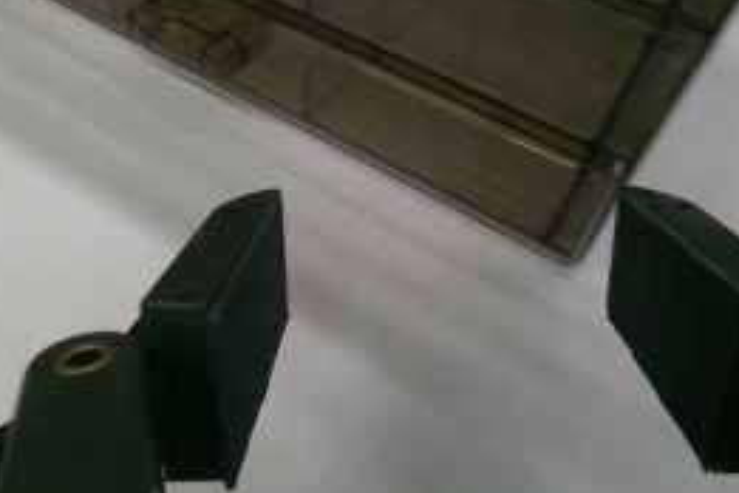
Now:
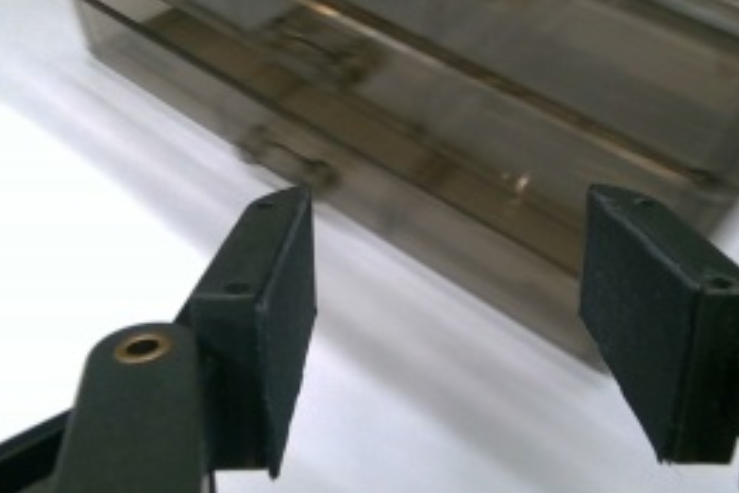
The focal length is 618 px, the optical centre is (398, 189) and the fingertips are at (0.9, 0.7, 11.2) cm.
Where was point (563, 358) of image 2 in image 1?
[523, 246]
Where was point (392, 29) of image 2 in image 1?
out of view
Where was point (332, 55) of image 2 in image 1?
out of view
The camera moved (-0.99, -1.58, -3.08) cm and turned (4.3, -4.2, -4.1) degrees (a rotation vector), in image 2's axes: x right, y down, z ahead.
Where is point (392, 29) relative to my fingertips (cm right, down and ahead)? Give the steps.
Same point in image 1: out of view, so can't triangulate
Depth by eye ≈ 15.7 cm
Right of the camera = (x - centre x) · depth / focal length = (392 - 398) · 15.7 / 618 = -0.2 cm
Down from the camera = (y - centre y) · depth / focal length = (29 - 189) · 15.7 / 618 = -4.1 cm
From the fingertips = (right, down, depth) - fingertips = (-0.2, -4.1, 15.7) - (0.9, 0.7, 11.2) = (-1.1, -4.8, 4.5) cm
Is that point where the fingertips would close? no
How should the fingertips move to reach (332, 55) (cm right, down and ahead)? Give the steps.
Same point in image 1: out of view, so can't triangulate
Depth by eye ≈ 17.3 cm
Right of the camera = (x - centre x) · depth / focal length = (332 - 398) · 17.3 / 618 = -1.8 cm
Down from the camera = (y - centre y) · depth / focal length = (55 - 189) · 17.3 / 618 = -3.8 cm
From the fingertips = (right, down, depth) - fingertips = (-1.8, -3.8, 17.3) - (0.9, 0.7, 11.2) = (-2.7, -4.5, 6.1) cm
Is that point where the fingertips would close? no
